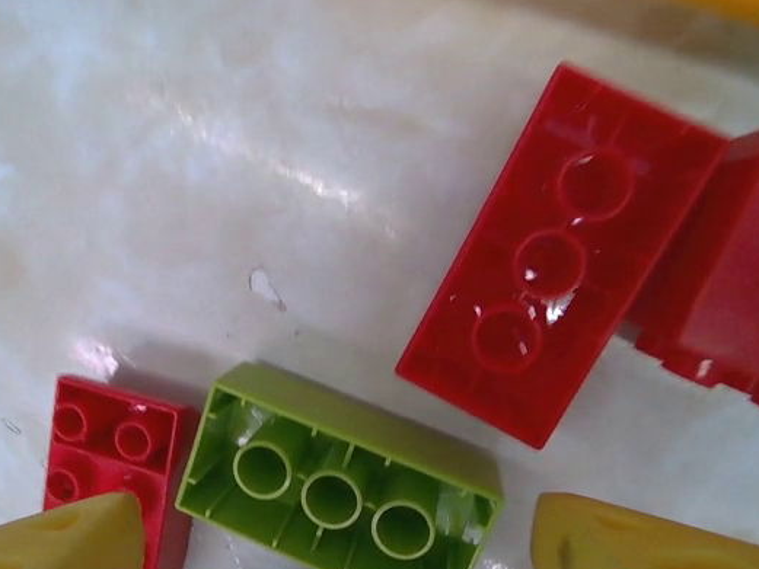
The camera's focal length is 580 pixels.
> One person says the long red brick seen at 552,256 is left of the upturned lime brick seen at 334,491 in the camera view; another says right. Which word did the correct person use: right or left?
Right.
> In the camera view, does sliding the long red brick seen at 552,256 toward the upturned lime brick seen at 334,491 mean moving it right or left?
Left.
